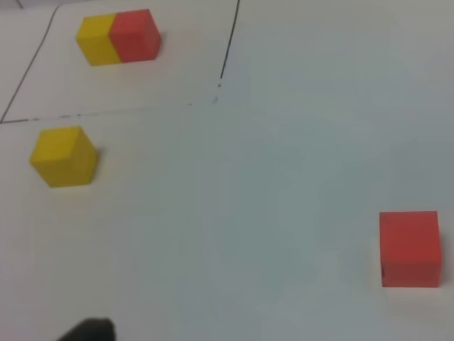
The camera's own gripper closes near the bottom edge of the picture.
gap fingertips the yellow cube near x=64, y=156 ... 39.5 cm.
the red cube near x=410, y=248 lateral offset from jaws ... 9.0 cm right.
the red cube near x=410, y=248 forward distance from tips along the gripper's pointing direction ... 21.2 cm.
